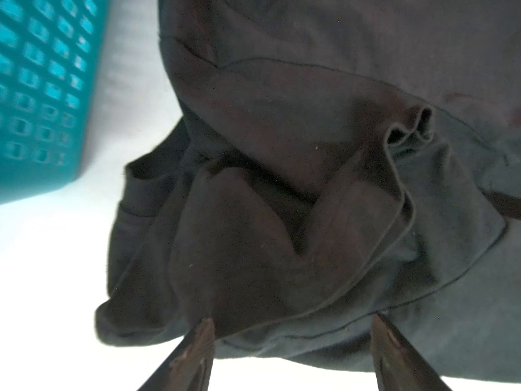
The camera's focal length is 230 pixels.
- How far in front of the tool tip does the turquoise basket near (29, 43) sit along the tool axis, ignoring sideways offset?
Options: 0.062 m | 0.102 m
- 0.062 m
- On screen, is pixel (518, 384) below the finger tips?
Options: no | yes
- yes
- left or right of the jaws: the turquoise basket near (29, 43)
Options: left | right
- left
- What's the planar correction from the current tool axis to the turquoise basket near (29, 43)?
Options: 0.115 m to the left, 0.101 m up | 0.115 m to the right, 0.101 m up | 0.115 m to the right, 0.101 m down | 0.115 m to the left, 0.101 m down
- 0.115 m to the left, 0.101 m up
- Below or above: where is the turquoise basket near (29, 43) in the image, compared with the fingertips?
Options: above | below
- above
